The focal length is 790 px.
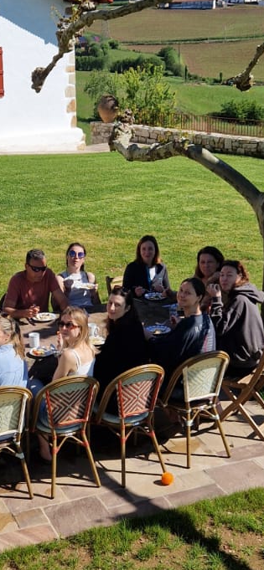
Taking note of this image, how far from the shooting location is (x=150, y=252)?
327 inches

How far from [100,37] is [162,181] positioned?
53.5 metres

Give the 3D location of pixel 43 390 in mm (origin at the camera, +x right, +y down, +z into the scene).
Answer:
(-635, 749, 5605)

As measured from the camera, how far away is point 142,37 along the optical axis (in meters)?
76.3

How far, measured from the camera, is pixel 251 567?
17.3ft

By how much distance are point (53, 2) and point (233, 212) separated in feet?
36.2

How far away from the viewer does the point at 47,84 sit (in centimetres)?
2288

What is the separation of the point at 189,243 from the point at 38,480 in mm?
6954

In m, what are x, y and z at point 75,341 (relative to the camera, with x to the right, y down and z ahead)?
(-0.44, 0.44, 6.06)

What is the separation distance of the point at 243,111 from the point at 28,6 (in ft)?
38.3

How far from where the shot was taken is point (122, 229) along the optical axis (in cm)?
1331

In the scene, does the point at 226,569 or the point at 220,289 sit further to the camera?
the point at 220,289

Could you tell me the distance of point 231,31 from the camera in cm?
7326

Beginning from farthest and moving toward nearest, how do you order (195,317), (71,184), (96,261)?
1. (71,184)
2. (96,261)
3. (195,317)

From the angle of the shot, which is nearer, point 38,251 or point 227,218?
point 38,251

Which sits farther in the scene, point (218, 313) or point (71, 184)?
point (71, 184)

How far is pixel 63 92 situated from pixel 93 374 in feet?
59.3

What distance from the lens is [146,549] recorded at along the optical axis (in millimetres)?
5356

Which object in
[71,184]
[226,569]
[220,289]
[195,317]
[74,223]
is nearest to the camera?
[226,569]

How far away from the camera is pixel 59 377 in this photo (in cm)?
598

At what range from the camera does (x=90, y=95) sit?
1476 inches

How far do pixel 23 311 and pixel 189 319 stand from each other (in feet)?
6.64

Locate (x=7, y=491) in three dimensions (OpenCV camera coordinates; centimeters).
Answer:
(-95, 157, 600)
